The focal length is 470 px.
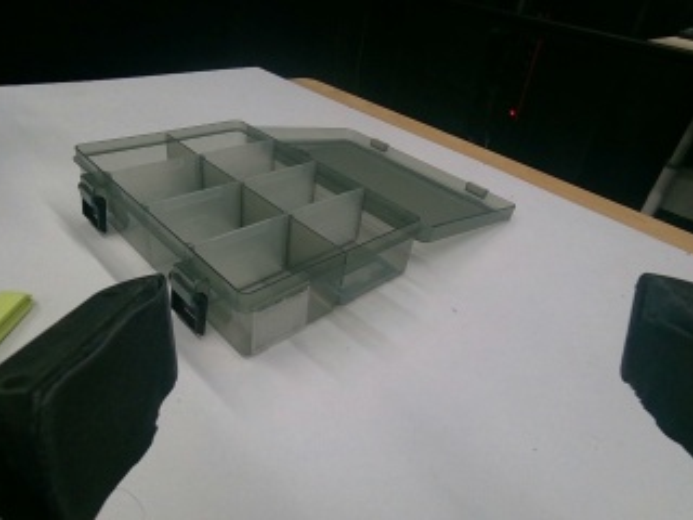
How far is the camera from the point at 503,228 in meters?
0.379

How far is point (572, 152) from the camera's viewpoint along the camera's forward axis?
176.4 centimetres

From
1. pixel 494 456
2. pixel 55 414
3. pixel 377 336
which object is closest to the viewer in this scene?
pixel 55 414

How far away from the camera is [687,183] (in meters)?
1.485

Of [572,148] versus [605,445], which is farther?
[572,148]

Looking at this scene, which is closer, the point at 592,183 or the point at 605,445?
the point at 605,445

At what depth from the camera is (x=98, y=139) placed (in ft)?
1.398

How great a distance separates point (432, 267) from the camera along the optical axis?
0.322m

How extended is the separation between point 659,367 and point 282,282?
0.541 ft

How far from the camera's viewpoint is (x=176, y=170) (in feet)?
1.039

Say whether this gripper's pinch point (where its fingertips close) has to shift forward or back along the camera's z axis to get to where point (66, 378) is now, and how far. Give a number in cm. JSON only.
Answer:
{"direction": "back", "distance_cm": 5.4}

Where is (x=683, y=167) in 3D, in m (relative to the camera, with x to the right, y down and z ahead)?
(1.075, -0.294, 1.472)

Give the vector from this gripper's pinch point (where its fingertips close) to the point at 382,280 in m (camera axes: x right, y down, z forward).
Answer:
(0.012, 0.006, 0.181)

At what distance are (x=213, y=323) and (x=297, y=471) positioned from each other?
0.290 ft

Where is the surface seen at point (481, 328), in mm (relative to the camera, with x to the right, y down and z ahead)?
(79, 40, 274)

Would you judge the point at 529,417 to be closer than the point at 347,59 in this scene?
Yes

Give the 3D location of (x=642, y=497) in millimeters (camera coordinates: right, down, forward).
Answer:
(125, 100, 195)

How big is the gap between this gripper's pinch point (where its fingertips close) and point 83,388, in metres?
0.069

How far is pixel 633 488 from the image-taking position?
19.7 centimetres

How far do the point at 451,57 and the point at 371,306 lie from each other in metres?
1.502

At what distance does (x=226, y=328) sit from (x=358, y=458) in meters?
0.088

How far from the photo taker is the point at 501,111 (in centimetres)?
204.0

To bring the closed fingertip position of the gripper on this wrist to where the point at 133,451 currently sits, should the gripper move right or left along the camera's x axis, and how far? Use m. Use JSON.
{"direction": "left", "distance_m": 0.044}

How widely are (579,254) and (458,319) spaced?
146mm

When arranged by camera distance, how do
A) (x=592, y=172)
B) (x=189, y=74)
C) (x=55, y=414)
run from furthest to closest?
(x=592, y=172), (x=189, y=74), (x=55, y=414)

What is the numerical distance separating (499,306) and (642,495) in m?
0.124

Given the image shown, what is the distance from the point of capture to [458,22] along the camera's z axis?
150.6cm
